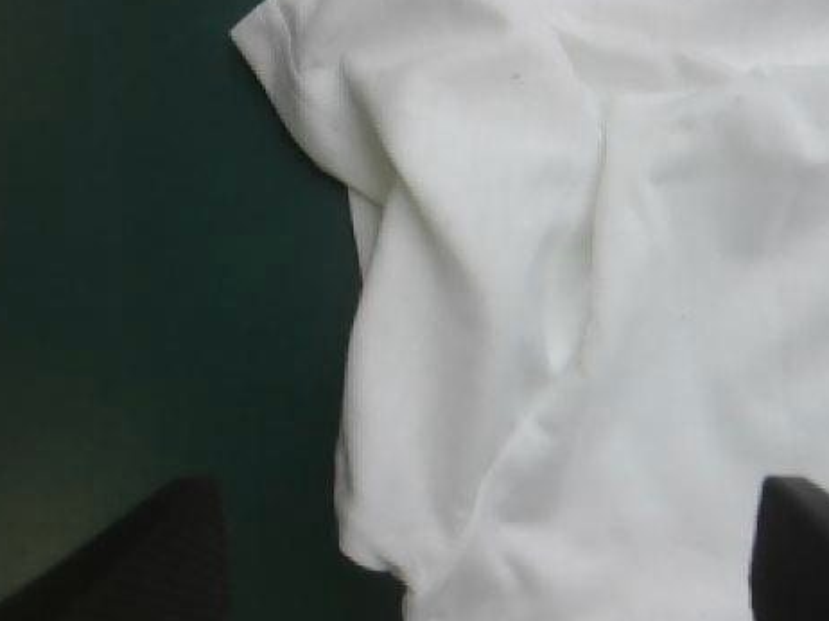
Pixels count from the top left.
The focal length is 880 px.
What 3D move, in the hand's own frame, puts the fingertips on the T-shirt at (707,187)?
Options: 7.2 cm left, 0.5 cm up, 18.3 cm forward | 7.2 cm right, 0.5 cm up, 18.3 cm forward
7.2 cm right, 0.5 cm up, 18.3 cm forward
